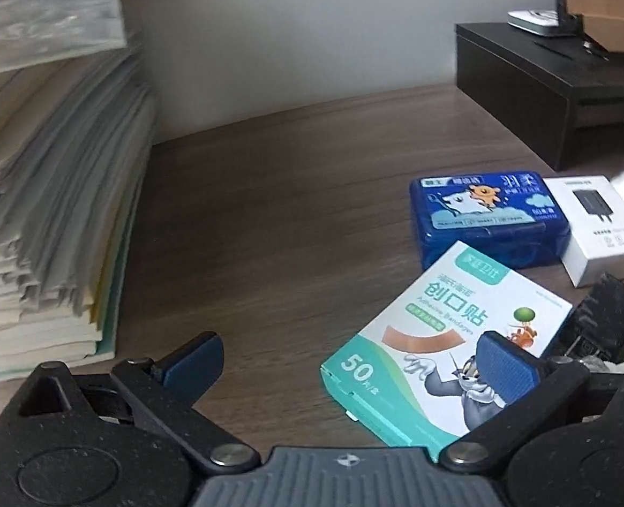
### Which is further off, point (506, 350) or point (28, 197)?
point (28, 197)

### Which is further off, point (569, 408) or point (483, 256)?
point (483, 256)

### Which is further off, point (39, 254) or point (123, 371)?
point (39, 254)

